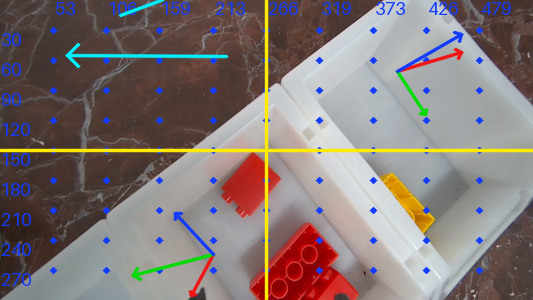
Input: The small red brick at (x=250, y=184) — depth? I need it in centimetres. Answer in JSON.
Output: {"answer_cm": 20.1}
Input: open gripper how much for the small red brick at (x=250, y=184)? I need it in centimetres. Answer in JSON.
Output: {"answer_cm": 3.8}
